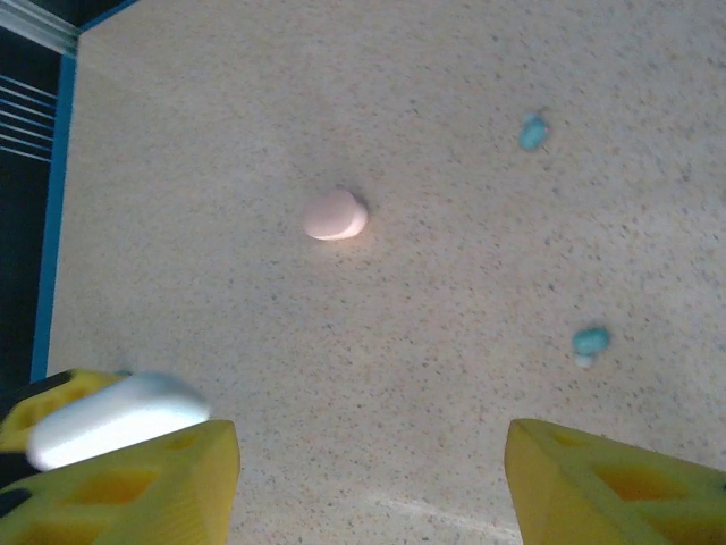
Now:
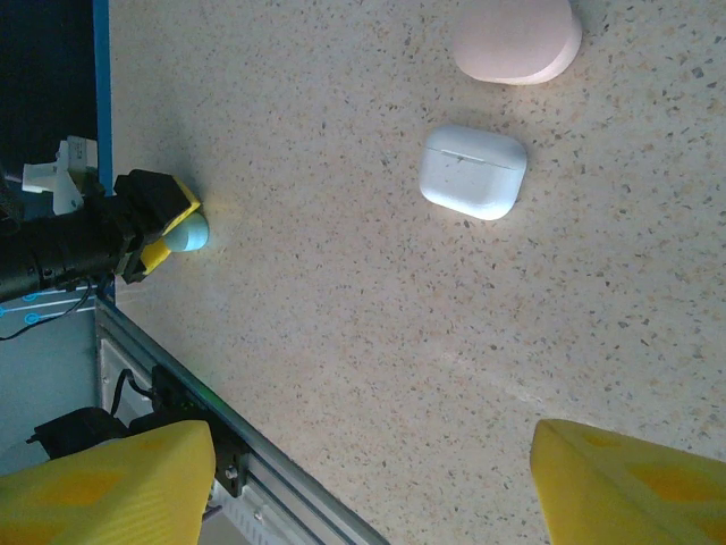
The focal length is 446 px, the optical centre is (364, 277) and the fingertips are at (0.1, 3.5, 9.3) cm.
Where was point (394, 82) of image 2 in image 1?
[274, 247]
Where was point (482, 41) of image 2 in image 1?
[317, 218]
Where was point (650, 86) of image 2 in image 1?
[404, 231]
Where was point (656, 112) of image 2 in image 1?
[409, 243]
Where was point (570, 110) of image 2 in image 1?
[370, 249]
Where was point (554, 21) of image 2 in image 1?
[347, 205]
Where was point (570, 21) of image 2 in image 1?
[355, 204]
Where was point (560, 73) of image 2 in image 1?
[361, 230]
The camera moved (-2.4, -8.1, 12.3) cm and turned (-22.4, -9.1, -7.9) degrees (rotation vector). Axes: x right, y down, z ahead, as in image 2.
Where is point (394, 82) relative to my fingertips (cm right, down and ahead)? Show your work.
Same point in image 1: (274, 247)
Lens distortion: small
With the camera's turn undone = (274, 247) rotated by (22.4, 9.1, 7.9) degrees = (359, 51)
Disparity in x = 359 - 394 = -35 px
Pixels from centre = 359 - 364 = -5 px
Depth = (focal length · move right - pixels from centre · move ahead) / disparity = (446 · (-2.4) - (-5) · 12.3) / (-35) = (-1070.4 - (-61.5)) / (-35) = -1008.9 / (-35) = 28.8 cm
Right of the camera = (x - centre x) · depth / focal length = (394 - 364) · 28.8 / 446 = 1.9 cm
Down from the camera = (y - centre y) · depth / focal length = (82 - 277) · 28.8 / 446 = -12.6 cm
From the fingertips = (right, down, depth) - fingertips = (1.9, -12.6, 28.8) - (0.1, 3.5, 9.3) = (1.8, -16.1, 19.5) cm
Would closing now pinch that exact spot? no
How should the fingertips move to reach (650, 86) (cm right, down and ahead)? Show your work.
Same point in image 1: (404, 231)
Lens distortion: small
With the camera's turn undone = (404, 231) rotated by (22.4, 9.1, 7.9) degrees = (508, 45)
Disparity in x = 508 - 650 = -142 px
Pixels from centre = 508 - 364 = 144 px
Depth = (focal length · move right - pixels from centre · move ahead) / disparity = (446 · (-2.4) - 144 · 12.3) / (-142) = (-1070.4 - 1771.2) / (-142) = -2841.6 / (-142) = 20.0 cm
Right of the camera ≈ 13.0 cm
Down from the camera ≈ -8.7 cm
From the fingertips = (right, down, depth) - fingertips = (13.0, -8.7, 20.0) - (0.1, 3.5, 9.3) = (12.9, -12.2, 10.7) cm
Would closing now pinch that exact spot? no
